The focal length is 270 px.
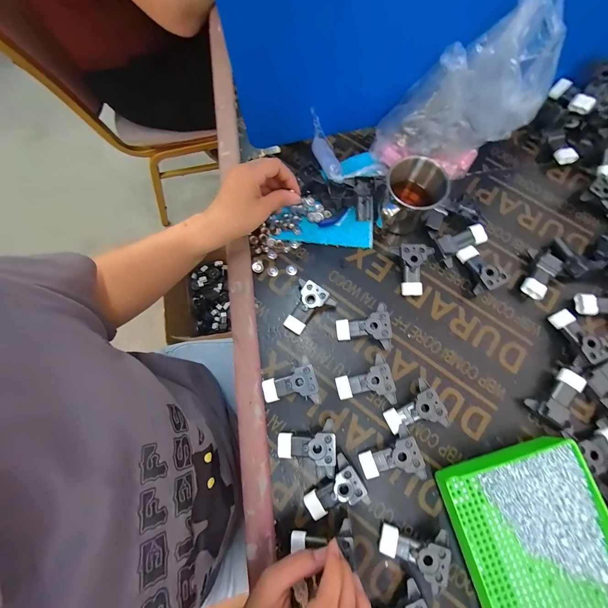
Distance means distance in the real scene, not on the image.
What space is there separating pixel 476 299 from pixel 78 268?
18.79 inches

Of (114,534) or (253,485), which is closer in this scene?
(114,534)

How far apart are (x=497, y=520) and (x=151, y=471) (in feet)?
1.15

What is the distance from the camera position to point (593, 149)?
42.4 centimetres

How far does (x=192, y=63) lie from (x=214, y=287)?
620mm

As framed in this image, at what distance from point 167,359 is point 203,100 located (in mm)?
827

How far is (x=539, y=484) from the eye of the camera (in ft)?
0.95

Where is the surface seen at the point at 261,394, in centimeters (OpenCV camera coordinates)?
(-5.2, 11.0, 33.1)

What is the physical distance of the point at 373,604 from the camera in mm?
286

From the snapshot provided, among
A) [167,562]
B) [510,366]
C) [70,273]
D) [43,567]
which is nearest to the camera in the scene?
[43,567]

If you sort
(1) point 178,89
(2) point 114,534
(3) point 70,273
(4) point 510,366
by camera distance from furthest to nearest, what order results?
(1) point 178,89, (4) point 510,366, (3) point 70,273, (2) point 114,534

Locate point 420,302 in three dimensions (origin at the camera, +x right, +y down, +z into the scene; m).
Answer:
(0.156, -0.002, 0.369)

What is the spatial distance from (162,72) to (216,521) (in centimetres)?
96.3

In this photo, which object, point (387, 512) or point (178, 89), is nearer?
point (387, 512)

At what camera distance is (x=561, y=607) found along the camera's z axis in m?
0.28

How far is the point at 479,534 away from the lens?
294 millimetres

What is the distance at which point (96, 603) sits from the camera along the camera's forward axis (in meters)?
0.16

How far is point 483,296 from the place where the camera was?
1.218ft

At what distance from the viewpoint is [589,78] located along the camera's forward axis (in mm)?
407

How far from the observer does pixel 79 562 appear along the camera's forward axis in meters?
0.16

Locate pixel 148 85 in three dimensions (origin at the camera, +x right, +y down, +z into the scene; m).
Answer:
(-0.433, -0.605, 0.763)

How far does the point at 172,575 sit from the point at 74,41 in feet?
3.34

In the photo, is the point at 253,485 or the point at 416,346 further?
the point at 416,346
